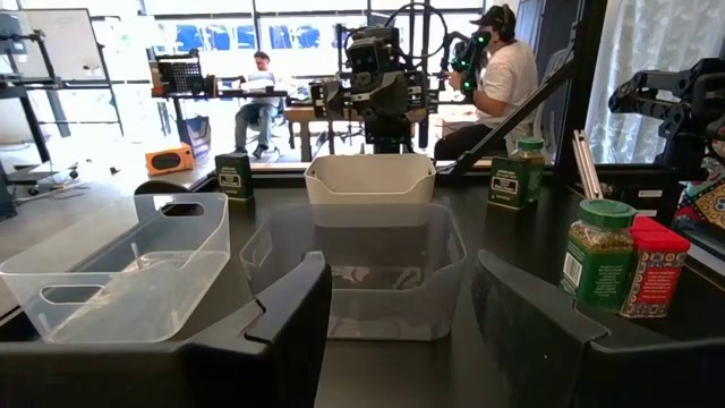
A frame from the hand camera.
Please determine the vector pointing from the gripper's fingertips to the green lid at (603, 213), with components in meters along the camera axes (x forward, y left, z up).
(0.239, -0.218, 0.014)

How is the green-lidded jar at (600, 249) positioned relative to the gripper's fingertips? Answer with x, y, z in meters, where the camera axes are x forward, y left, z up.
(0.242, -0.218, -0.021)

